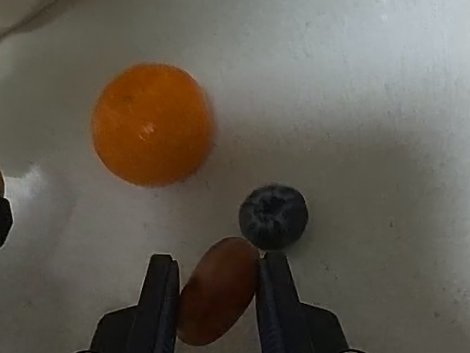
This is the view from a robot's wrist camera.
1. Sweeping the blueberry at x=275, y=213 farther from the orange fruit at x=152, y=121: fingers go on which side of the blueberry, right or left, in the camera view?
left
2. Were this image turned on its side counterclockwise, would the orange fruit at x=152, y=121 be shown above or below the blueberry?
below
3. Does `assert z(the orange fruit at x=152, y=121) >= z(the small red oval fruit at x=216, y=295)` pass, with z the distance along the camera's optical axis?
yes
